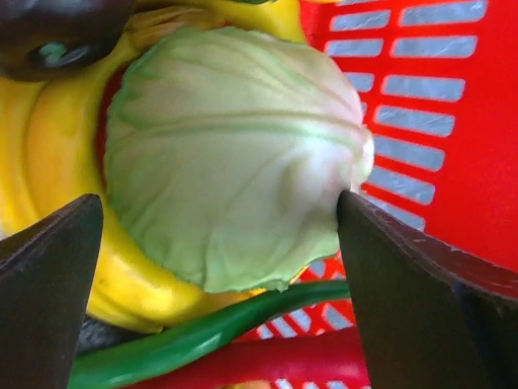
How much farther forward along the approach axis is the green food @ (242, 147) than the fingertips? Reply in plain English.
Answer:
The axial distance from the jaws to the green food @ (242, 147) is 0.7 cm.
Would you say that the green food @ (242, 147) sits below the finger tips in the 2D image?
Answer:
No.
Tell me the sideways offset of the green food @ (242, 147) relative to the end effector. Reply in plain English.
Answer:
Compared with the fingertips, the green food @ (242, 147) sits off to the side by 0.8 cm to the right.
